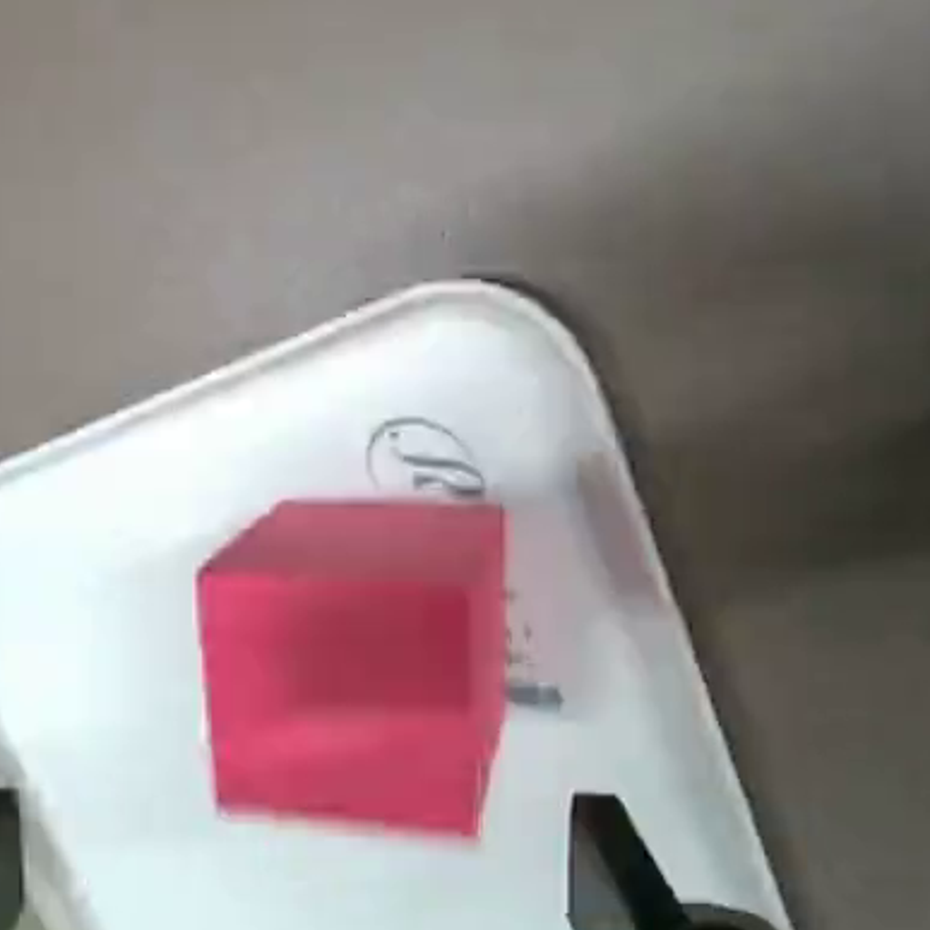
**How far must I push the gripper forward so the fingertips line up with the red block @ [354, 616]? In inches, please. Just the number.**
1.8

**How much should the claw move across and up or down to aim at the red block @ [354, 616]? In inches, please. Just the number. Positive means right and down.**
(0.3, -0.8)

